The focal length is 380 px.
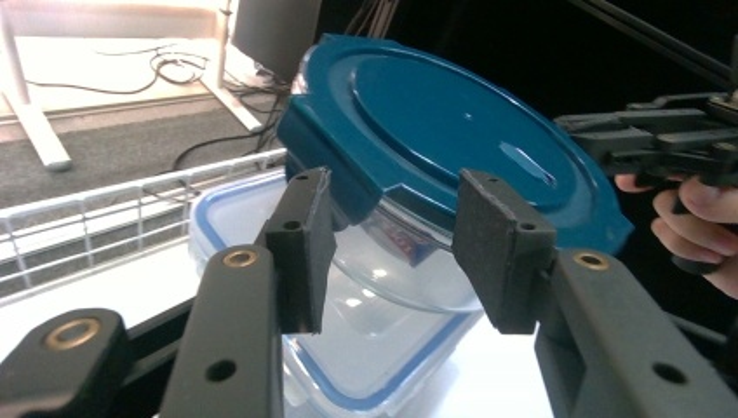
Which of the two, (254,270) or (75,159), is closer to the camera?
(254,270)

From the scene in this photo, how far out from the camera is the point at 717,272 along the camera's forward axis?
242 mm

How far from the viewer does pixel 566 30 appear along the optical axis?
43.63 inches

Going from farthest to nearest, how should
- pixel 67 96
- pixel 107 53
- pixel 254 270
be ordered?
pixel 107 53
pixel 67 96
pixel 254 270

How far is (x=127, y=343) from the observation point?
6.4cm

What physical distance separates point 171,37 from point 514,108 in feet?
7.640

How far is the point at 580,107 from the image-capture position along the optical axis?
1144 mm

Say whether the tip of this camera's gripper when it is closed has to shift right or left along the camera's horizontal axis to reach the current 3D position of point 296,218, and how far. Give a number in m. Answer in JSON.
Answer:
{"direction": "left", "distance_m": 0.026}

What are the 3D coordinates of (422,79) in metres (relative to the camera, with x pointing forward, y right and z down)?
(0.215, 0.030, -0.074)

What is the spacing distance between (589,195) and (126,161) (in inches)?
61.27

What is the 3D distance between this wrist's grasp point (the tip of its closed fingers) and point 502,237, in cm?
3.4

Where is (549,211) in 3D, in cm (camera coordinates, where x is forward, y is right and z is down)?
(15.7, 7.5, 0.1)

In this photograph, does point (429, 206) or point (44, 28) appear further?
point (44, 28)

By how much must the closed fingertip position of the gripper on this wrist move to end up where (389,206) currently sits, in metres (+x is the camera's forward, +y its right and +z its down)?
(0.010, -0.004, -0.003)

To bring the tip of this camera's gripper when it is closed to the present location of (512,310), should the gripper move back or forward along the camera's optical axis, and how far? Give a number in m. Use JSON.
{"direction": "back", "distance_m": 0.025}

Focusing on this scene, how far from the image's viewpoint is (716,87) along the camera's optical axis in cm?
93.1

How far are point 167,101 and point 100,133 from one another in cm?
36.3

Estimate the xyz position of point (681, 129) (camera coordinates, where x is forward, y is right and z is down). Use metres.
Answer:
(0.227, 0.189, -0.048)

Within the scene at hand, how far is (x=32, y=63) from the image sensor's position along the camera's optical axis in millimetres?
1536

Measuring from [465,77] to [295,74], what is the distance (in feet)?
6.290

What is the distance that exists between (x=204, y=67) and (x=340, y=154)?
2.202 m

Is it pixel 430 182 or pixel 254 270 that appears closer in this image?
pixel 254 270

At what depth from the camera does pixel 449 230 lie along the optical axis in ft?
0.416

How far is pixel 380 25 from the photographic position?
1.502 meters

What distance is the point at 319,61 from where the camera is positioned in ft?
0.589

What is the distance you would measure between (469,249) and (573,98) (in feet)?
4.118

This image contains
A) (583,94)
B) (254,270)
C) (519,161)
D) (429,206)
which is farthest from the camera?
(583,94)
